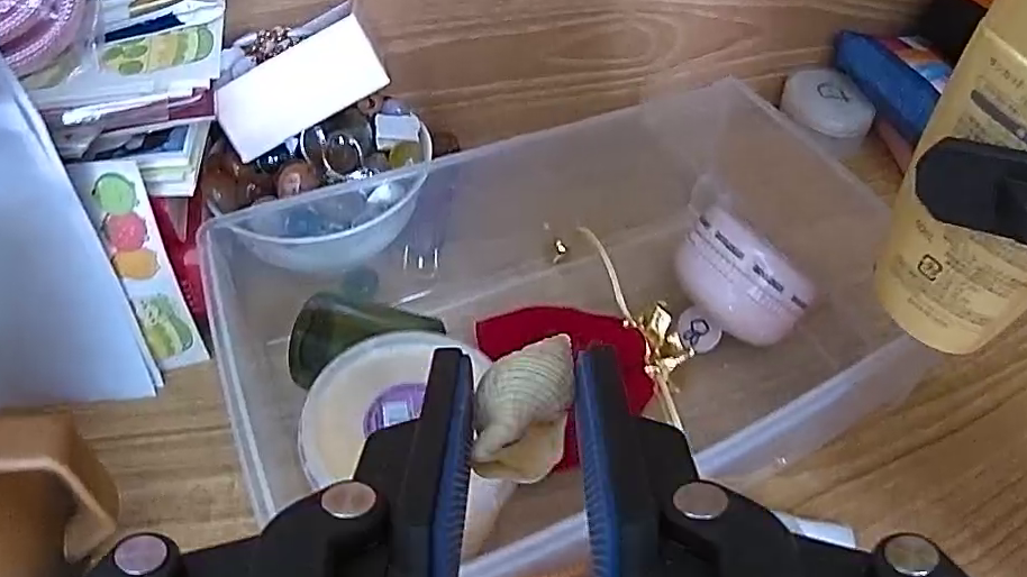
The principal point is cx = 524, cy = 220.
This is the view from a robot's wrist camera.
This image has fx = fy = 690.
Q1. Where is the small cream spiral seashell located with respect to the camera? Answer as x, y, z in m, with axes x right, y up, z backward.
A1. (-0.001, -0.039, -0.122)

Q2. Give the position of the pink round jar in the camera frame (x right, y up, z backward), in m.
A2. (0.083, -0.030, -0.257)

